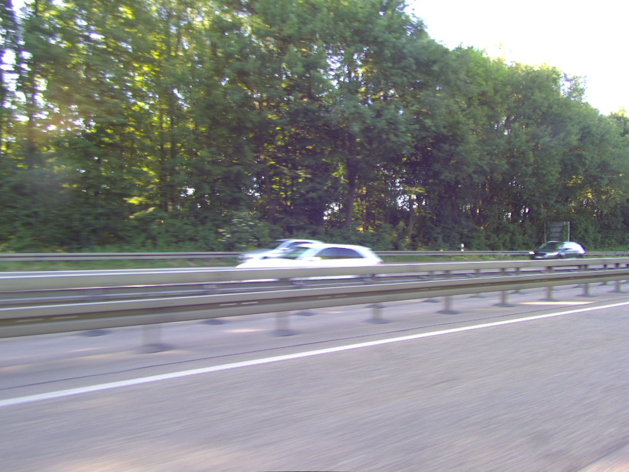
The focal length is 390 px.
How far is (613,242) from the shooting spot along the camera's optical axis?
5207 centimetres

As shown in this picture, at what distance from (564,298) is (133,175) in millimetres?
20281

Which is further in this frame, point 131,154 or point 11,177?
point 131,154

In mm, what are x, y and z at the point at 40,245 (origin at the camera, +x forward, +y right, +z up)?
(18829, -13539, -464)

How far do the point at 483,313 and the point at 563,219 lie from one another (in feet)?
137

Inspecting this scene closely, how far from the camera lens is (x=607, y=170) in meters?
44.3

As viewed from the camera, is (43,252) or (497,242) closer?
(43,252)

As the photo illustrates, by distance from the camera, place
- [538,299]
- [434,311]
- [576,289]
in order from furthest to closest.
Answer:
[576,289]
[538,299]
[434,311]

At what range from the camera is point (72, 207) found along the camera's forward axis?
19.6 meters

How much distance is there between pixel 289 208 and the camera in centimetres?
3219

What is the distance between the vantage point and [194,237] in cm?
2373

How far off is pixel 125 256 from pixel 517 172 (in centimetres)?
3263

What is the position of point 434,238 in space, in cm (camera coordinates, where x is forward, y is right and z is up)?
(4281, 1319, -27)

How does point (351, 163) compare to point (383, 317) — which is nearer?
point (383, 317)

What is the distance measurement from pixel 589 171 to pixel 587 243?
8624mm

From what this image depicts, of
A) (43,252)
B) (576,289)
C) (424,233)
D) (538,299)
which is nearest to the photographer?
(538,299)

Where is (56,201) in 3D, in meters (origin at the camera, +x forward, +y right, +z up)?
(19.16, -12.97, 1.64)

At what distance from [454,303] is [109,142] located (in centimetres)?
1931

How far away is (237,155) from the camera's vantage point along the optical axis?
23.3 metres

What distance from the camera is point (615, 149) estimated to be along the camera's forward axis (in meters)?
45.3

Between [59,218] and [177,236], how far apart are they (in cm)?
603

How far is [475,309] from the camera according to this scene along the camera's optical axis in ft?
27.0

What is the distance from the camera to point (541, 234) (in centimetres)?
4412
